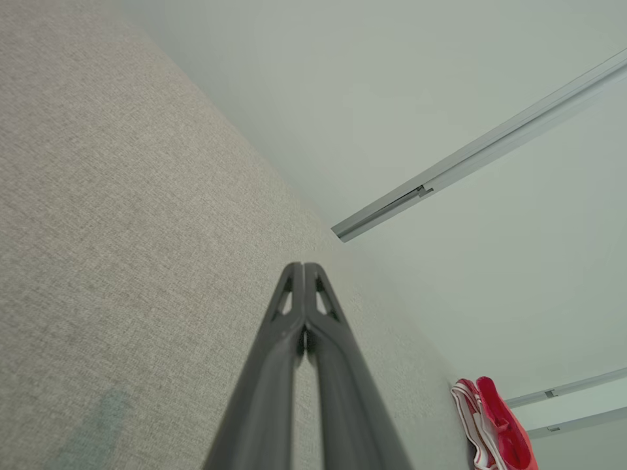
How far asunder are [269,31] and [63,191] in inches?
21.69

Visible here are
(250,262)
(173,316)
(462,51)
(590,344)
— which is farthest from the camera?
(590,344)

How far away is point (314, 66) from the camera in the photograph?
62.9 centimetres

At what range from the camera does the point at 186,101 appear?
1.155ft

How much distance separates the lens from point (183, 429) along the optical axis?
0.167 meters

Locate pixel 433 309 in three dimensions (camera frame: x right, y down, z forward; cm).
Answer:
(37.7, 23.4, 99.1)

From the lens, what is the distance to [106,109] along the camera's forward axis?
243 mm

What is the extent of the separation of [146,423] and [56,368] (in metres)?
0.051

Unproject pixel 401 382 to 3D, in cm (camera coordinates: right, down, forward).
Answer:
(11.2, 18.8, 39.6)

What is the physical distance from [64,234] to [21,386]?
7.9cm

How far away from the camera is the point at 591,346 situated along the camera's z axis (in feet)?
3.383

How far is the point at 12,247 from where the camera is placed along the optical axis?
0.147 metres

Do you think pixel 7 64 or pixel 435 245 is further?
pixel 435 245

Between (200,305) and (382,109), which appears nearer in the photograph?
(200,305)

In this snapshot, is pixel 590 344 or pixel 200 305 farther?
pixel 590 344

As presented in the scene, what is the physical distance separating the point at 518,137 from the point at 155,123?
71.9 cm

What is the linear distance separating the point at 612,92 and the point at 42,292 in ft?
3.011

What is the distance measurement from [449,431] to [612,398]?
3.640ft

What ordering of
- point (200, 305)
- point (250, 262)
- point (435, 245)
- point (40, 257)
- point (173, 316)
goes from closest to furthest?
1. point (40, 257)
2. point (173, 316)
3. point (200, 305)
4. point (250, 262)
5. point (435, 245)

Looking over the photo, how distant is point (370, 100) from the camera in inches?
25.99

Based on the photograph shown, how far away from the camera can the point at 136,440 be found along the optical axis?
148mm

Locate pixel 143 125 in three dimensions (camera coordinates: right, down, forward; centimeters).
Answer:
(-14.2, -9.2, 26.6)

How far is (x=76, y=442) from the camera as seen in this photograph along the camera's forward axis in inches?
5.13
